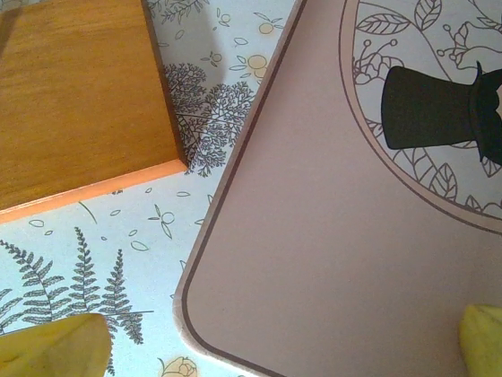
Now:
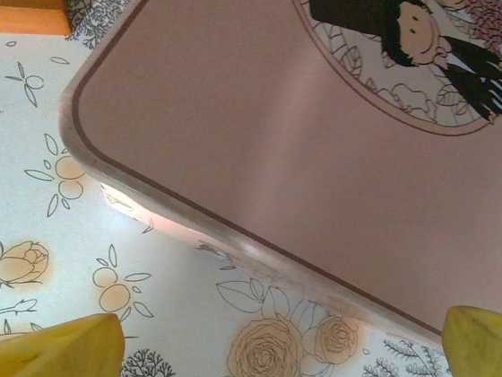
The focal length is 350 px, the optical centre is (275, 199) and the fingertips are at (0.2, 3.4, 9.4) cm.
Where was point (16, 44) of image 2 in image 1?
[152, 189]
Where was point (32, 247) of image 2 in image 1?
[184, 361]
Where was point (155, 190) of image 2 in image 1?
[260, 374]
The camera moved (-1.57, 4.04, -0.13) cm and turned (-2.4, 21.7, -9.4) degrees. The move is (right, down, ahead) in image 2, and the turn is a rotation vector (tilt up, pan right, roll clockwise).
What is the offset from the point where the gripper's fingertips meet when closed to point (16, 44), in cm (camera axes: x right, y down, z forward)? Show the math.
Match in image 1: (152, 189)
Lens distortion: small
Corrected for the turn = (152, 189) rotated by (2.4, -21.7, 9.4) degrees = (-24, 132)
Parallax in y = 132 - 44 = 88 px
Pixels from centre = 132 - 199 = -67 px
Depth = (focal length × move down - pixels from centre × move ahead) / parallax = (350 × 4.04 - (-67) × (-0.13)) / 88 = (1414 - 8.71) / 88 = 1405.29 / 88 = 16.0 cm
Right of the camera = (x - centre x) × depth / focal length = (16 - 275) × 16.0 / 350 = -11.8 cm
Down from the camera = (y - centre y) × depth / focal length = (44 - 199) × 16.0 / 350 = -7.1 cm
From the fingertips = (right, down, depth) - fingertips = (-11.8, -7.1, 16.0) - (0.2, 3.4, 9.4) = (-12.0, -10.5, 6.6) cm
If I closed now, would that point be between the fingertips? no
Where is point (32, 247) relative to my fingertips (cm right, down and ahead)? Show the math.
Match in image 1: (184, 361)
Lens distortion: small
Corrected for the turn = (184, 361) rotated by (2.4, -21.7, 9.4) degrees = (-10, 344)
Parallax in y = 344 - 247 = 97 px
Pixels from centre = 344 - 199 = 145 px
Depth = (focal length × move down - pixels from centre × move ahead) / parallax = (350 × 4.04 - 145 × (-0.13)) / 97 = (1414 - (-18.85)) / 97 = 1432.85 / 97 = 14.8 cm
Right of the camera = (x - centre x) × depth / focal length = (32 - 275) × 14.8 / 350 = -10.3 cm
Down from the camera = (y - centre y) × depth / focal length = (247 - 199) × 14.8 / 350 = 2.0 cm
From the fingertips = (right, down, depth) - fingertips = (-10.3, 2.0, 14.8) - (0.2, 3.4, 9.4) = (-10.5, -1.4, 5.4) cm
If I closed now, would that point be between the fingertips? no
